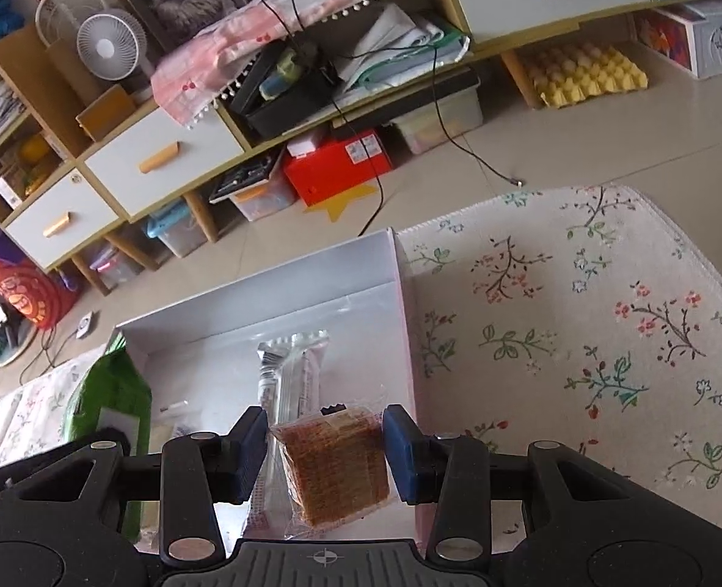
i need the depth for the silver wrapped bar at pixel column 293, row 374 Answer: 25.8cm
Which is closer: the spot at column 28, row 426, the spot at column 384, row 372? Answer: the spot at column 384, row 372
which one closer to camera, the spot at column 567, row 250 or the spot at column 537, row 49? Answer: the spot at column 567, row 250
